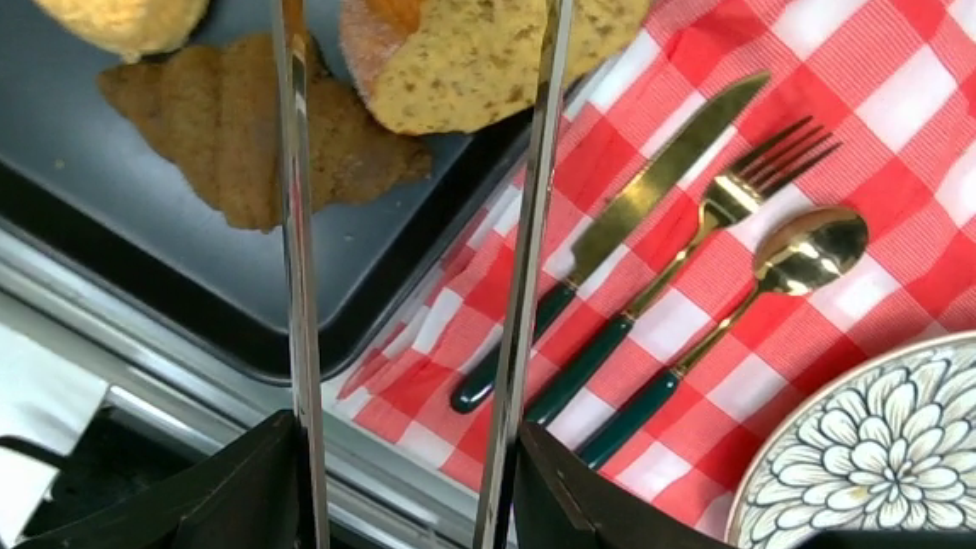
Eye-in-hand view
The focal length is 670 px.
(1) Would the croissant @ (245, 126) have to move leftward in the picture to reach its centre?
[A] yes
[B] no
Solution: B
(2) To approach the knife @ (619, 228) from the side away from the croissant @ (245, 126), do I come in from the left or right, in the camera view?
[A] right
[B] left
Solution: A
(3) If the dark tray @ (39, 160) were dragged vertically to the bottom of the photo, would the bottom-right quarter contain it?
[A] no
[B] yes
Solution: A
